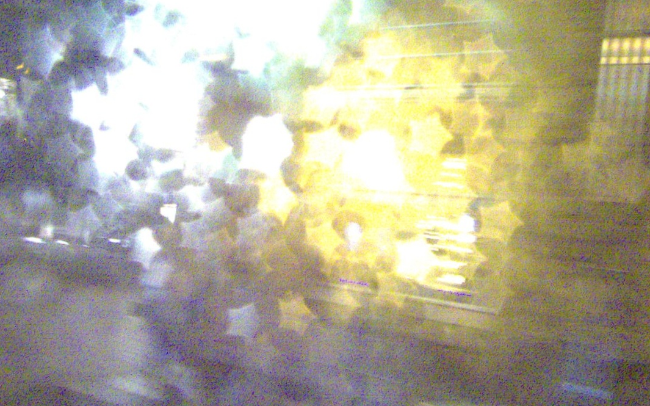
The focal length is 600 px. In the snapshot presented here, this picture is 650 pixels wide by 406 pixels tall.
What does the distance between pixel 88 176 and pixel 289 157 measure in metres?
28.3

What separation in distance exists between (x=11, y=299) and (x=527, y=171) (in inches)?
274

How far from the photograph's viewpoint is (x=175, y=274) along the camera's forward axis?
4.97 metres

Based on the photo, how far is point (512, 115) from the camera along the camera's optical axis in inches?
204

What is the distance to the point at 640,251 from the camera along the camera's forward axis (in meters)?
4.64

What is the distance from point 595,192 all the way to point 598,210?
135mm

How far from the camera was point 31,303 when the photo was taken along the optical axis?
313 inches

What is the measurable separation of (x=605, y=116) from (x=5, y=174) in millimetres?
30691

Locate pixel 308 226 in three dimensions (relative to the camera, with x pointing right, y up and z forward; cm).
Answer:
(-18, -23, 610)

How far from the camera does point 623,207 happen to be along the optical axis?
460 cm

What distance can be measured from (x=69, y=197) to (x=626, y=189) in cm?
3079

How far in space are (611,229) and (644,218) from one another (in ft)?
0.76

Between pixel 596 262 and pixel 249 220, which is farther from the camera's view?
pixel 249 220

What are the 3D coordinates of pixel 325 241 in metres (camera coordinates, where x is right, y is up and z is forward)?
(-0.01, -0.38, 6.28)

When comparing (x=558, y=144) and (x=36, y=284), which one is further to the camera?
(x=36, y=284)

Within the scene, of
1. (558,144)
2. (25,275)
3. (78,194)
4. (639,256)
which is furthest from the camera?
(78,194)

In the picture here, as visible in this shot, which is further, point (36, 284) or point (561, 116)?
point (36, 284)

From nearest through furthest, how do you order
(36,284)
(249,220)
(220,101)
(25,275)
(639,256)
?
1. (639,256)
2. (249,220)
3. (220,101)
4. (36,284)
5. (25,275)

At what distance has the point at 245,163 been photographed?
20.0 feet

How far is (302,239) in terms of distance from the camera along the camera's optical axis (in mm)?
6008

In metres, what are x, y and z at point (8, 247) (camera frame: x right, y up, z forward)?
(-10.83, -1.43, 19.35)

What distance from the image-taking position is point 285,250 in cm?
588

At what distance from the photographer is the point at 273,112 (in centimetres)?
604
